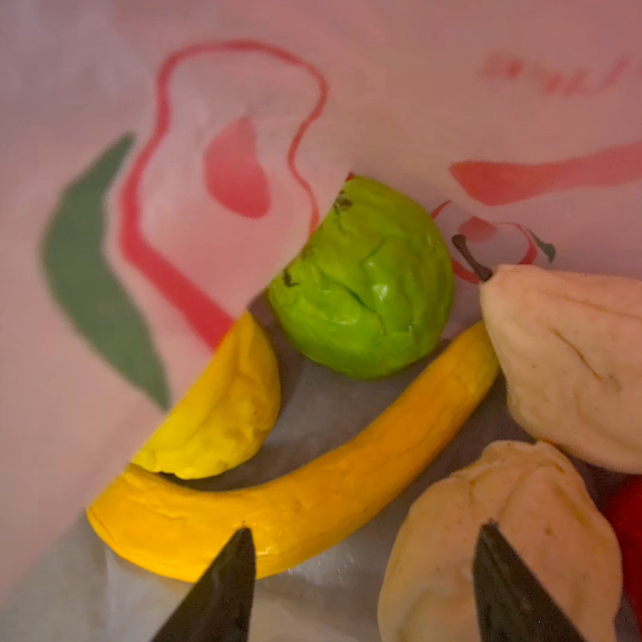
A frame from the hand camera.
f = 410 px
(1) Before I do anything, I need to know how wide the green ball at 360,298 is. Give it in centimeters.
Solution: 6.0 cm
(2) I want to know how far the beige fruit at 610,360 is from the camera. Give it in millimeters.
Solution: 135 mm
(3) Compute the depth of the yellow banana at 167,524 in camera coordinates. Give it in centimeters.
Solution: 14.7 cm
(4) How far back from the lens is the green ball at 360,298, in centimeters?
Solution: 14.1 cm
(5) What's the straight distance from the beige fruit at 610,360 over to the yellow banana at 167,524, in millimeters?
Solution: 163 mm
